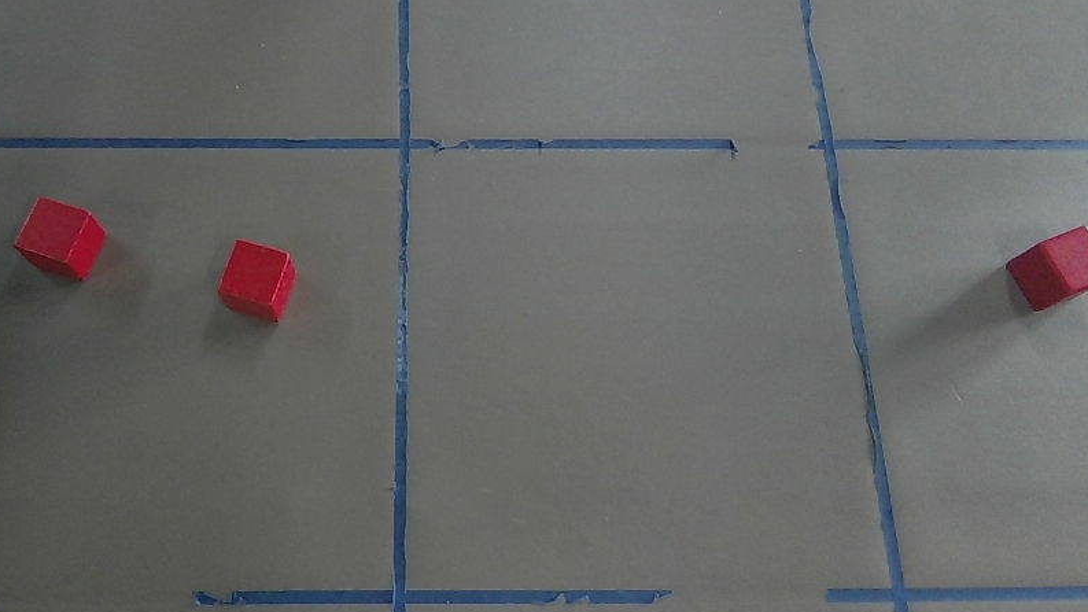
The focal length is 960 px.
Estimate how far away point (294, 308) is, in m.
0.84
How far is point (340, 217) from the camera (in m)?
0.87
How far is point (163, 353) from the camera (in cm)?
82.7
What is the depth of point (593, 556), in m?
0.77
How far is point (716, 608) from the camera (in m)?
0.76
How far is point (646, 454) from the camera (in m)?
0.80
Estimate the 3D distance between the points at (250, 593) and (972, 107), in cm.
79.2
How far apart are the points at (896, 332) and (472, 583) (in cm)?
42.6
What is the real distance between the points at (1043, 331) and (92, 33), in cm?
91.3
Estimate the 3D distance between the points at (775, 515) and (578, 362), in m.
0.20
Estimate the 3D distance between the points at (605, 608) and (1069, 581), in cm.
37.2
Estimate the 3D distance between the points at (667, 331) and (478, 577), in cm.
26.3
